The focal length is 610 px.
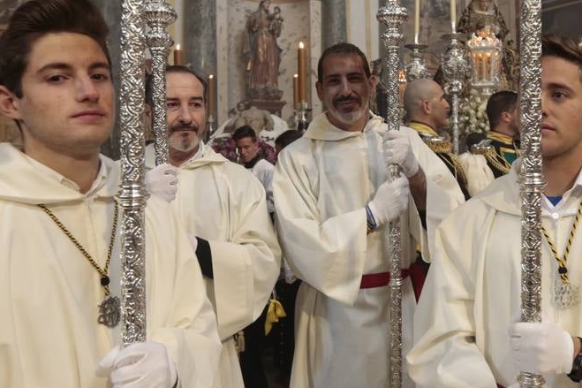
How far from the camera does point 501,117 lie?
389 cm

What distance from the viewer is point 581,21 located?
579 inches

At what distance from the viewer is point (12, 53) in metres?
1.58

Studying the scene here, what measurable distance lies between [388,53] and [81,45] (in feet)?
3.83

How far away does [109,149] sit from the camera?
988cm

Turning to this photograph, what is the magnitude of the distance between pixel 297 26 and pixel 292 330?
9.24 meters

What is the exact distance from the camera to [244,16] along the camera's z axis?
12686 mm

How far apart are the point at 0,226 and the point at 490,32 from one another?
9.45m

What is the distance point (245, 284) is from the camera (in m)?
2.47

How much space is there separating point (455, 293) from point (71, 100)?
1209mm

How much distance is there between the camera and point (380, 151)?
2795mm

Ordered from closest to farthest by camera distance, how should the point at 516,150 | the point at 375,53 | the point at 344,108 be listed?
the point at 344,108 < the point at 516,150 < the point at 375,53

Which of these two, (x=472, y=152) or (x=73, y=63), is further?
(x=472, y=152)

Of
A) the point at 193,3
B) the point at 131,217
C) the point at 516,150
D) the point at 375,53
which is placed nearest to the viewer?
the point at 131,217

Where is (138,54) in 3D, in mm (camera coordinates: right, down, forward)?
(-351, -329, 1451)

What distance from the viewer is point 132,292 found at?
1.43 meters

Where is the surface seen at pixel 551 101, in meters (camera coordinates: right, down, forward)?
(0.77, -0.27, 1.71)

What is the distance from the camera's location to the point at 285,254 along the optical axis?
271 cm

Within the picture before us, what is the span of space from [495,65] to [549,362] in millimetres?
8362

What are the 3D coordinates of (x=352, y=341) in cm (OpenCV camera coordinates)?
(27, 62, 262)

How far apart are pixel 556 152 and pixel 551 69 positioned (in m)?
0.25

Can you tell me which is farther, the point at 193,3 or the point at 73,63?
the point at 193,3
